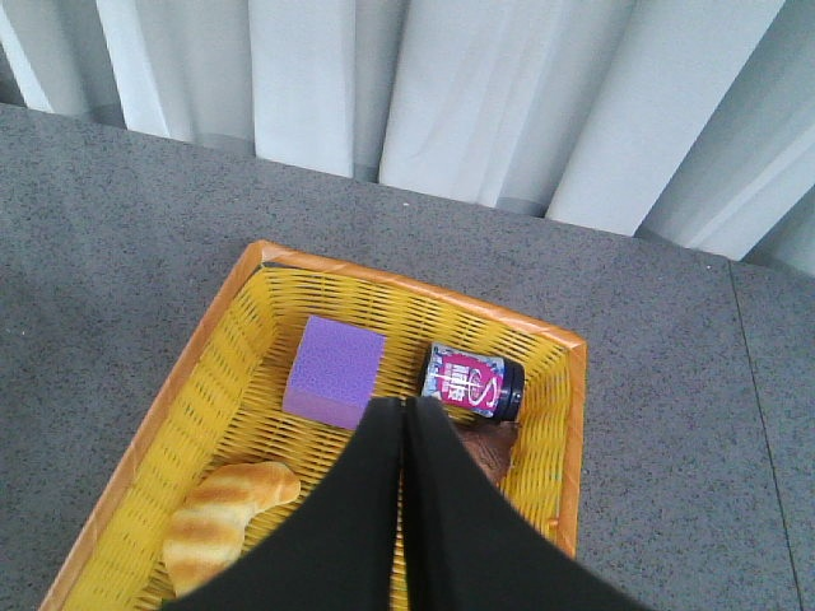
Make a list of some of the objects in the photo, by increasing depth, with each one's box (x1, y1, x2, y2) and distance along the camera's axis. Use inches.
1. brown object: [163, 462, 301, 596]; 15.5 in
2. purple block: [283, 316, 385, 429]; 17.7 in
3. yellow bin: [41, 242, 586, 611]; 18.3 in
4. black can: [420, 342, 525, 420]; 19.1 in

